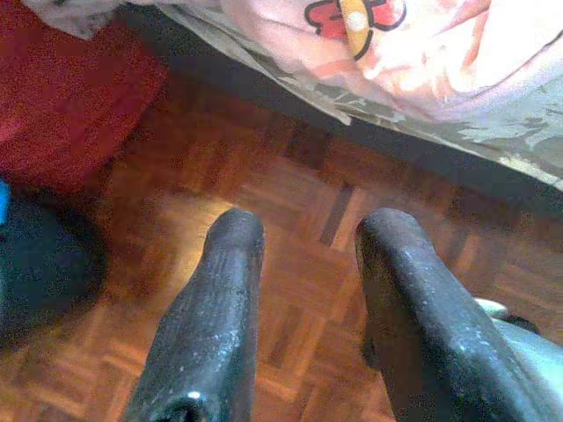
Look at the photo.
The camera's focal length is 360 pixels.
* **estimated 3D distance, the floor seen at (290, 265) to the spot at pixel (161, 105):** 40.0 cm
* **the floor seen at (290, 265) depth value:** 67.5 cm
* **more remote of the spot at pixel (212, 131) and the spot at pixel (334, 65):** the spot at pixel (212, 131)
